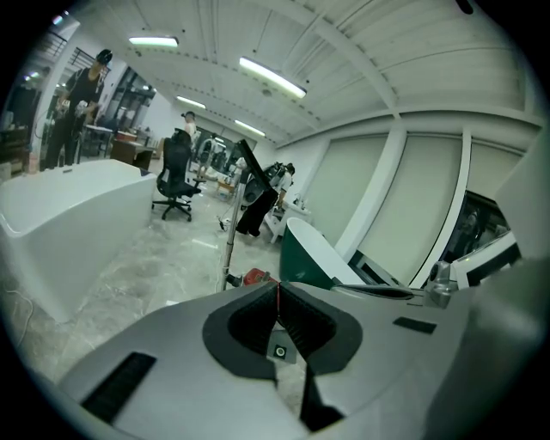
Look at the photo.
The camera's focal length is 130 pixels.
Depth comparison between the spot at (176,146) and the spot at (273,127): which is farther?
The spot at (273,127).

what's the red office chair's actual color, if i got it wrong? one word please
black

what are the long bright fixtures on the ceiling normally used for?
lighting up the room

How far is the spot at (271,274) from me, looking through this camera?
152 cm.

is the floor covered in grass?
no, it's a shiny hard floor

Which of the spot located at (229,249) and the spot at (235,138) is at the front, depth-wise?
The spot located at (229,249).

